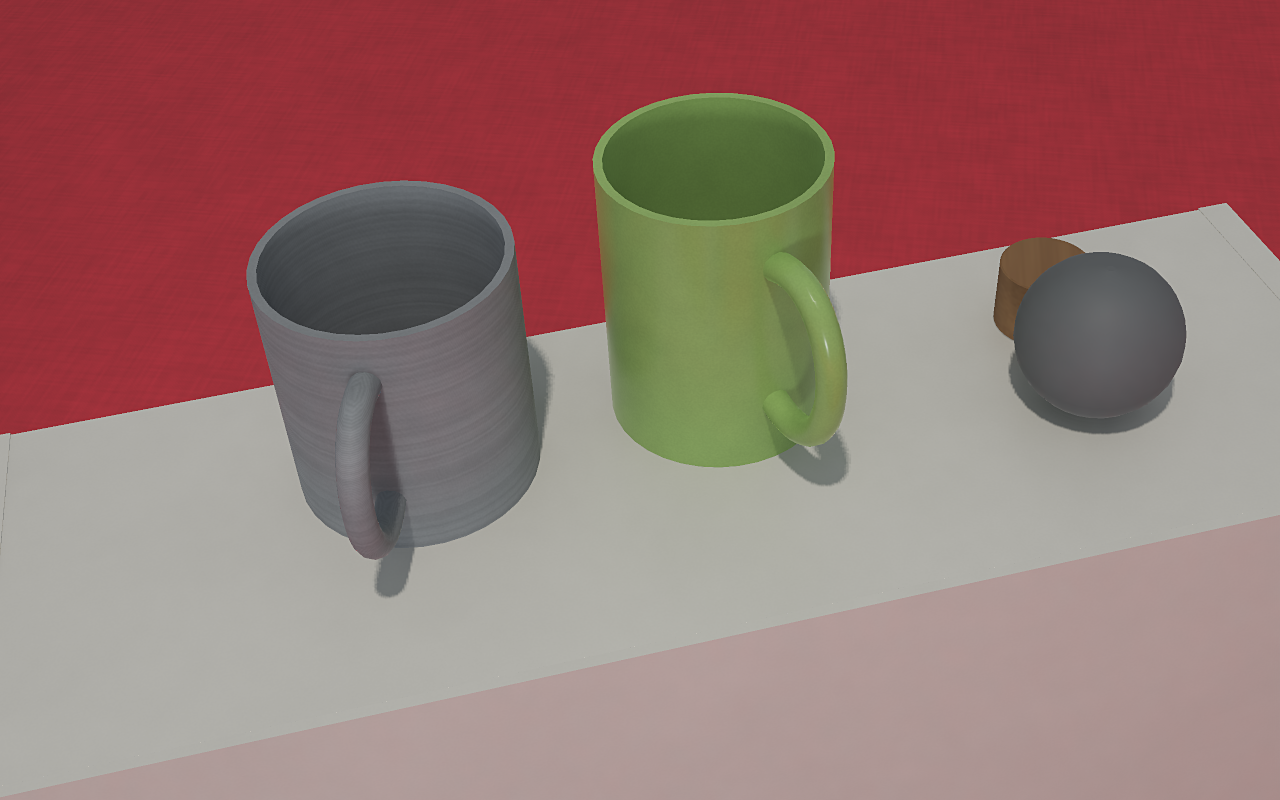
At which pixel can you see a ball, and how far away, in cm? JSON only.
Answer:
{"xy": [1099, 334], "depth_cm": 51.8}

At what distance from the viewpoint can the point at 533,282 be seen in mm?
1311

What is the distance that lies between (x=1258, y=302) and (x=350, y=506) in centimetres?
35.1

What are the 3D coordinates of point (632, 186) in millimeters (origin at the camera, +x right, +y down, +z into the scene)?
(-3, -73, 543)

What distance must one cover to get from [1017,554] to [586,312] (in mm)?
795

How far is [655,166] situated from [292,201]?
93.2 centimetres

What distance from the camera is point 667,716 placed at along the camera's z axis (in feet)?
1.671

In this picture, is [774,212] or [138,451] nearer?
[774,212]

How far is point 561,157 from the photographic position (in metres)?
1.449

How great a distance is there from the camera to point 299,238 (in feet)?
1.711

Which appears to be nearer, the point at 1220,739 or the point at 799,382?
the point at 799,382

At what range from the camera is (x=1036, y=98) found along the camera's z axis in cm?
148.4

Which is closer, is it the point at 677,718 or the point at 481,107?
the point at 677,718

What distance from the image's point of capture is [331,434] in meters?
0.496

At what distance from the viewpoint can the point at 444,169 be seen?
144.4 centimetres

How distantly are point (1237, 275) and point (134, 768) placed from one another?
0.433m

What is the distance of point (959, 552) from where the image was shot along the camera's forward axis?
512 mm

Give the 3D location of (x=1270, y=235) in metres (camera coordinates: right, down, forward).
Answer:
(0.518, -0.135, 1.309)
